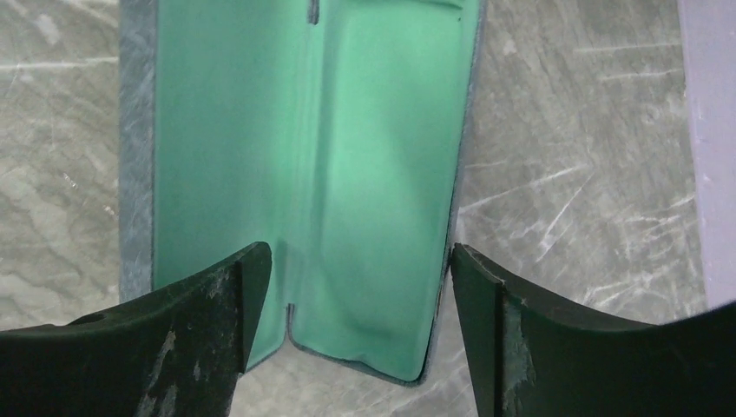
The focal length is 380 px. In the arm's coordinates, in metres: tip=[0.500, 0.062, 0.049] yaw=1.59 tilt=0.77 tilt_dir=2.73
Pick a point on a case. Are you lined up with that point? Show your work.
Case: at (312, 90)
Going straight down, the gripper lands at: (347, 243)
Offset right in the image ≈ -0.011 m
Offset up in the image ≈ 0.065 m
Image right, in the arm's axes = (cos(yaw), sin(yaw)) = (cos(1.59), sin(1.59)) = (-0.019, 1.000)
Image up, in the arm's axes = (-sin(yaw), cos(yaw)) = (-1.000, -0.019)
Move = offset right × image right + offset up × image up = -0.011 × (-0.019, 1.000) + 0.065 × (-1.000, -0.019) = (-0.065, -0.012) m
Target = tip + move = (0.500, 0.062) + (-0.065, -0.012) = (0.435, 0.050) m
Distance to move = √((-0.065)² + (-0.012)²) = 0.066 m
Lined up (within 0.02 m)? 0.066 ≥ 0.02, so no
